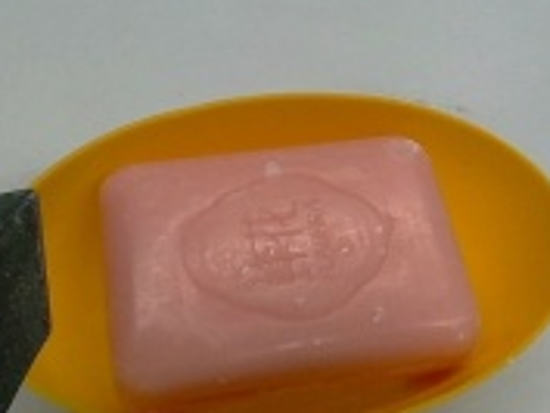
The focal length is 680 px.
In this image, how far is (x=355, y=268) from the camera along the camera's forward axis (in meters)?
0.141

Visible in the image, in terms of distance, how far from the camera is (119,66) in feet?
0.738

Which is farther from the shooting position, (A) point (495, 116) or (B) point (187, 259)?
(A) point (495, 116)

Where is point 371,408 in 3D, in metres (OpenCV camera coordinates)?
(0.020, 0.041, 0.140)

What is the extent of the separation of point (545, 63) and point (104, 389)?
0.193m

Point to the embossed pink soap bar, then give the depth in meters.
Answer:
[287, 262], 0.140 meters

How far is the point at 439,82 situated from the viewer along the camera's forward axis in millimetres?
237

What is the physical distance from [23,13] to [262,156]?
12.9 cm

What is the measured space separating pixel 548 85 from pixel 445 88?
0.038 meters

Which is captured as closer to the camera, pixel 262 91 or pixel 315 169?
pixel 315 169

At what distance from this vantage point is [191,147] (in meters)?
0.156

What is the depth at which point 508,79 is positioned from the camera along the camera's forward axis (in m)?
0.241

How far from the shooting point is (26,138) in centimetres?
20.9

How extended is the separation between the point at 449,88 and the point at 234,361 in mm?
144

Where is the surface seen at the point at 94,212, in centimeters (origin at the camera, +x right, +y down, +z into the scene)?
(-4.1, 0.1, 15.2)

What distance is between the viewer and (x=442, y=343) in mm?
138

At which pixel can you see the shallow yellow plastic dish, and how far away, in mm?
[523,225], 160 mm

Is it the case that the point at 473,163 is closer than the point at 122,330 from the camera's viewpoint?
No

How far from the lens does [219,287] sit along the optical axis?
13.7 centimetres
